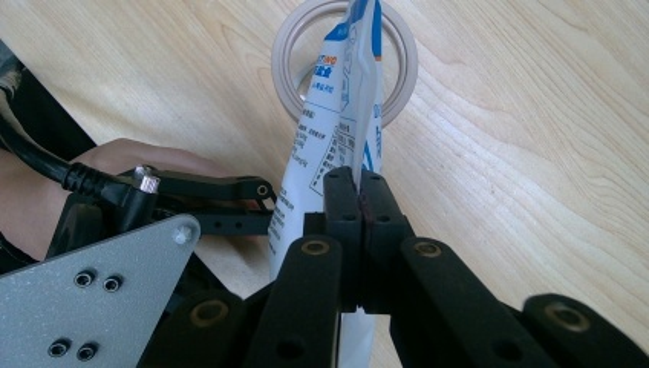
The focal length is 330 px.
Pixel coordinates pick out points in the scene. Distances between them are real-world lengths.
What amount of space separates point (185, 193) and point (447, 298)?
0.412 ft

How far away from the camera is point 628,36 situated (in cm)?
27.5

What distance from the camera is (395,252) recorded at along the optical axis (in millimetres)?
81

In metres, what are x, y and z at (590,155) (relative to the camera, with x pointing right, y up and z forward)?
(0.222, 0.023, 0.275)

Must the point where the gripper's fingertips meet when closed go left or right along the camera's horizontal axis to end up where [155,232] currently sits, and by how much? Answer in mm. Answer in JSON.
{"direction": "left", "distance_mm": 57}

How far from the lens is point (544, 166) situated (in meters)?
0.274

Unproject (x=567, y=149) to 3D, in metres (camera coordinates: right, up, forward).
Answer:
(0.202, 0.029, 0.275)

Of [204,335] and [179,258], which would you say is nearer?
[204,335]

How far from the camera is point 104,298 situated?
92mm

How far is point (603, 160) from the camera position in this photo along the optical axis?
275 mm

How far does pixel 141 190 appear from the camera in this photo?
4.95 inches

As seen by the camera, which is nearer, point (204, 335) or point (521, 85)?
point (204, 335)

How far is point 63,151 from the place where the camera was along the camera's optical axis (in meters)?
0.279

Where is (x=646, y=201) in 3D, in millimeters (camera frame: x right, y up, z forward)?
(269, -15, 276)

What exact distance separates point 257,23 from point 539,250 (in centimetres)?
29.7

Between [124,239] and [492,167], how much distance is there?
0.879ft

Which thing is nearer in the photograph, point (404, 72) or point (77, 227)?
point (77, 227)

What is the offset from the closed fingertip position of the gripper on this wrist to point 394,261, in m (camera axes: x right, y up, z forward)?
(0.008, -0.012, -0.032)

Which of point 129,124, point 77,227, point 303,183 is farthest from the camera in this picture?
point 129,124

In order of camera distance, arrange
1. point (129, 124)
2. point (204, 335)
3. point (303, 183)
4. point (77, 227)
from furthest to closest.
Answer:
point (129, 124) → point (303, 183) → point (77, 227) → point (204, 335)

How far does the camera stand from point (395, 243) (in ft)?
0.269

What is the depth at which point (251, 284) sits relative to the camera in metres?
0.270

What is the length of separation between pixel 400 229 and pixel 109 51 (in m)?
0.293

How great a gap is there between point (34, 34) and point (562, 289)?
0.480m

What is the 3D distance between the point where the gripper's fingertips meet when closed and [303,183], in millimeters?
56

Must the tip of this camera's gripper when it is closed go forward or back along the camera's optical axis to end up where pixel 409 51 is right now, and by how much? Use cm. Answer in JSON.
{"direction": "forward", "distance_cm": 6.7}

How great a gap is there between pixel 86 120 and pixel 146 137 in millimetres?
51
